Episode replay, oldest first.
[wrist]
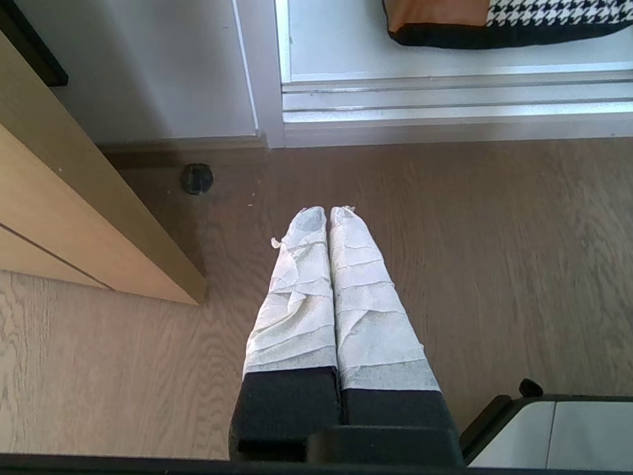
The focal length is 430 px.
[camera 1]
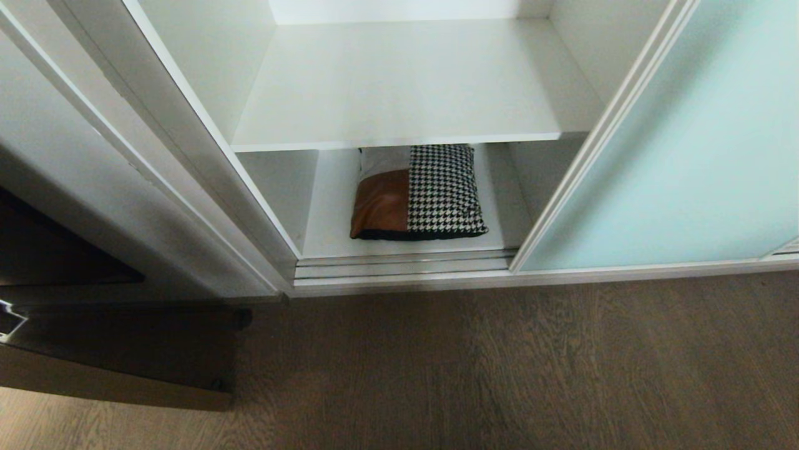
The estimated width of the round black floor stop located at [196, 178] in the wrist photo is 6.4 cm.
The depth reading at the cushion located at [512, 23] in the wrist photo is 72.8 cm.
